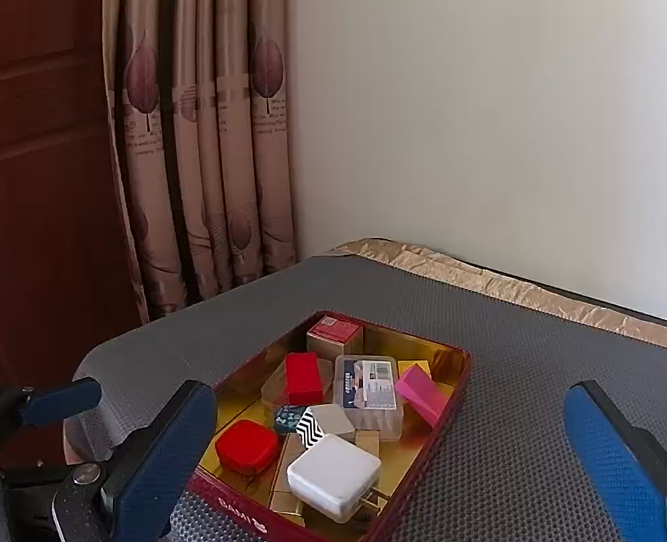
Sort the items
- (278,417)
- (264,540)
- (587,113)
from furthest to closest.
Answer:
1. (587,113)
2. (278,417)
3. (264,540)

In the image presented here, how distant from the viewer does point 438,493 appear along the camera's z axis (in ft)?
0.949

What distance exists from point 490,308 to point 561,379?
183 millimetres

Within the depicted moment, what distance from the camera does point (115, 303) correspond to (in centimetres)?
81.4

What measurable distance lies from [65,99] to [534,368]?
0.900m

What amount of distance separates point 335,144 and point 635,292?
618mm

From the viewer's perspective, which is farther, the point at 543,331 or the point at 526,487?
the point at 543,331

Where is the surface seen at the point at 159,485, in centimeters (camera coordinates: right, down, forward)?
(-3.9, 4.6, 7.6)

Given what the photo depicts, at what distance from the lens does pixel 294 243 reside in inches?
39.22

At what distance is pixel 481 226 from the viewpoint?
0.650 metres

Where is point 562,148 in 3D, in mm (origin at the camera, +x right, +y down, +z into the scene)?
(328, -178, 517)

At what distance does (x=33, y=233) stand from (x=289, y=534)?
769 millimetres

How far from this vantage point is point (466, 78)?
58.0 centimetres

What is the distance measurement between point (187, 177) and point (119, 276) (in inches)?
10.12

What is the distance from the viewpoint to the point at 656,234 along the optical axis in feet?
1.500

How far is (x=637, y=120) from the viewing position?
425 millimetres

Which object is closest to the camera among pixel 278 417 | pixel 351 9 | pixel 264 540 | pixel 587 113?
pixel 264 540

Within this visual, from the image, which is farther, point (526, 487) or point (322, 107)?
point (322, 107)

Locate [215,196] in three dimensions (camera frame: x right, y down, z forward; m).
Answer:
(-0.254, -0.155, 0.850)

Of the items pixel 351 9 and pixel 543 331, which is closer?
pixel 543 331

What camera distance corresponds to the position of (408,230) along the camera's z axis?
75.8 cm

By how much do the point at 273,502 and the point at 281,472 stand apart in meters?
0.028

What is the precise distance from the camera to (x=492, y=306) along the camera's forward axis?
56.4 cm
